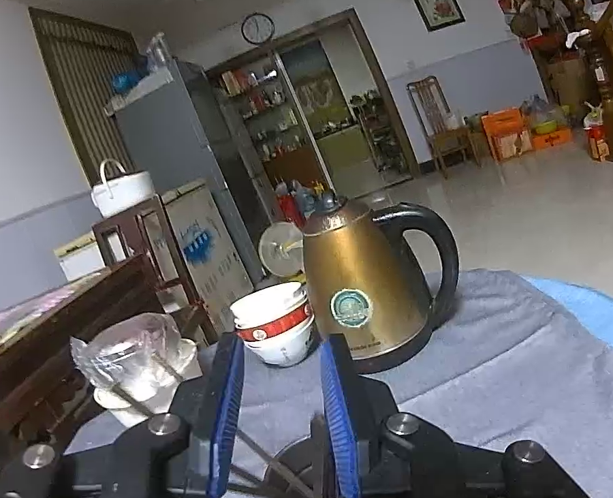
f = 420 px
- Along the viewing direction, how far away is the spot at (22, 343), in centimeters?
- Its depth is about 60.2 centimeters.
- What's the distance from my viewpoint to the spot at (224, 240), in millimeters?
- Looks like 2744 millimeters.
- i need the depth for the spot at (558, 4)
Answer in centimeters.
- It's roughly 377.8 centimeters from the lens.
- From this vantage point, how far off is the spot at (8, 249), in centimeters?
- The camera is 166.2 centimeters from the spot at (8, 249).
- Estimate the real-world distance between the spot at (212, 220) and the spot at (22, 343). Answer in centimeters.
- The distance is about 209.2 centimeters.
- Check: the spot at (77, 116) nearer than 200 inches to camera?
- Yes
